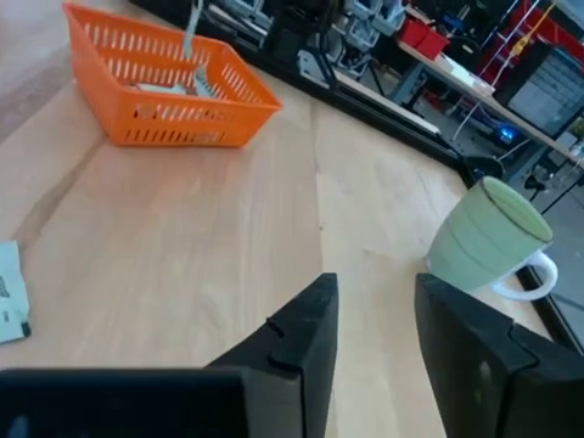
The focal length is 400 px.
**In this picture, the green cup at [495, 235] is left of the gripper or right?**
Right

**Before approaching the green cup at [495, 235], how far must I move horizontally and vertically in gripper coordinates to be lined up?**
12.9 centimeters right; 7.8 centimeters down

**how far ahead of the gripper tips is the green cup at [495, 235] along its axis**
22.5 centimeters

